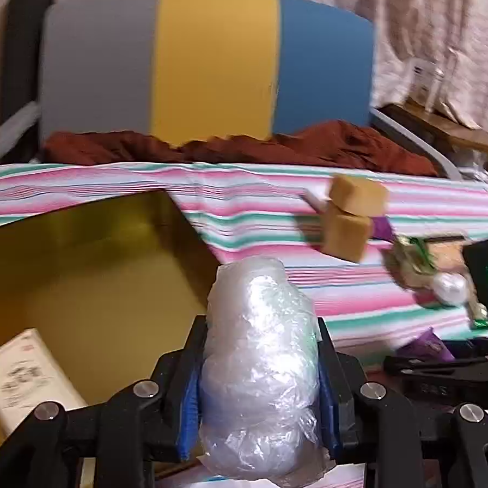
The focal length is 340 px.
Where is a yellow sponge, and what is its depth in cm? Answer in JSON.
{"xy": [354, 194], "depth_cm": 35.7}
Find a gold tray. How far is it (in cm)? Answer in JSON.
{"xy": [112, 280], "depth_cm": 31.2}
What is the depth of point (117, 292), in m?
0.301
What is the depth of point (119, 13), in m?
0.780
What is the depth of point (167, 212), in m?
0.359
